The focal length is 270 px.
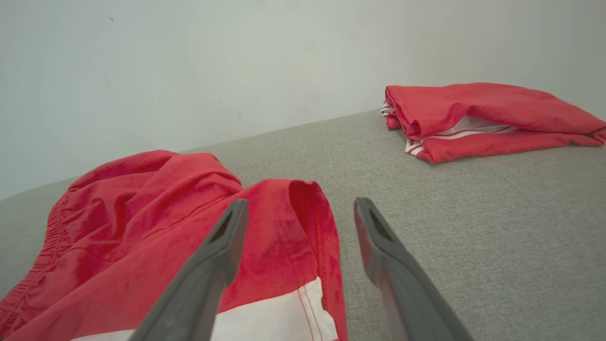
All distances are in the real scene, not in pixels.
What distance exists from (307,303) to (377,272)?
0.110 metres

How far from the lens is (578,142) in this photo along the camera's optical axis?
264 mm

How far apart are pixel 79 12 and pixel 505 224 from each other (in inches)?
31.43

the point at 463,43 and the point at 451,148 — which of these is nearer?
the point at 451,148

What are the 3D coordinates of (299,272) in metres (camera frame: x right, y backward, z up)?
(-0.003, -0.188, -0.074)

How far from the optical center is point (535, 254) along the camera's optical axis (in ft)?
0.565

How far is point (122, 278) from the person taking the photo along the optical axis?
18.8 centimetres

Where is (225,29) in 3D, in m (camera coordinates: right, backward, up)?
(-0.158, -0.578, 0.289)

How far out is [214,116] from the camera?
0.658 meters

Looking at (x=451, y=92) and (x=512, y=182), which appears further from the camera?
(x=451, y=92)

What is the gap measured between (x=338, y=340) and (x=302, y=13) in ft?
1.934

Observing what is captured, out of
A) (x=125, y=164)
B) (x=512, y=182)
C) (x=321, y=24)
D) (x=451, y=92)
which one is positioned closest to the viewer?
(x=512, y=182)

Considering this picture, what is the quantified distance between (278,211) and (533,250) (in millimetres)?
184

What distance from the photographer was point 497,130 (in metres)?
0.286

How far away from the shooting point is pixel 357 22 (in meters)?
0.573

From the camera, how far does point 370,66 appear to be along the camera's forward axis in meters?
0.610

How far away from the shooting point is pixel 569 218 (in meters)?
0.191

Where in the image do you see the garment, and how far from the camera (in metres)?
(142, 228), 0.239 metres
